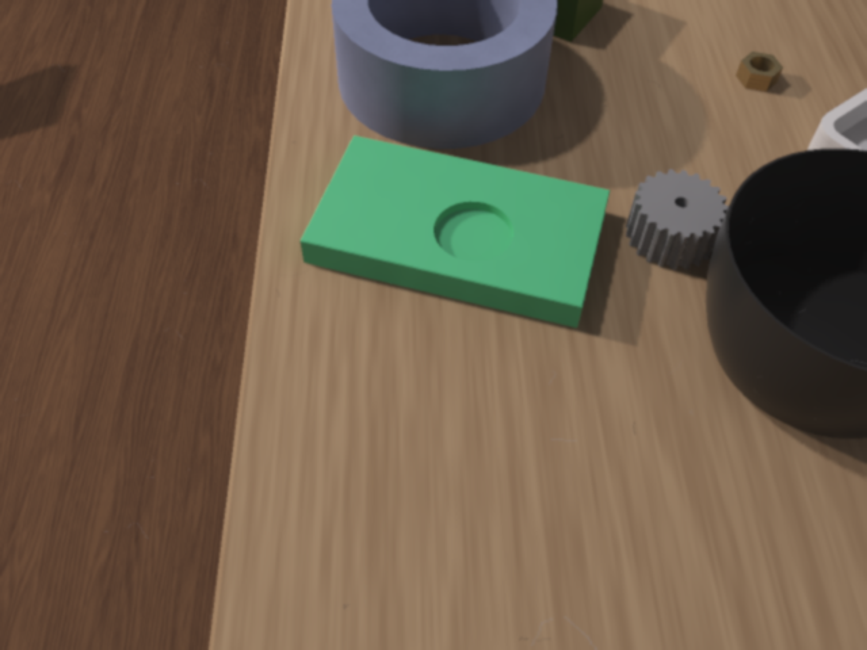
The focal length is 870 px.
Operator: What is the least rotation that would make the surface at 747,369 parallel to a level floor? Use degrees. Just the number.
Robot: 79
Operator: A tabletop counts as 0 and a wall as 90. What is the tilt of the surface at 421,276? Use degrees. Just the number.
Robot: 89
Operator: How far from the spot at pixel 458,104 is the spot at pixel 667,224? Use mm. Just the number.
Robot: 114
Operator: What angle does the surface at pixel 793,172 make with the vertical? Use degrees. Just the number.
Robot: 1
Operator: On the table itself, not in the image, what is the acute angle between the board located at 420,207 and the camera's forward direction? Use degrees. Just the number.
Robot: 75
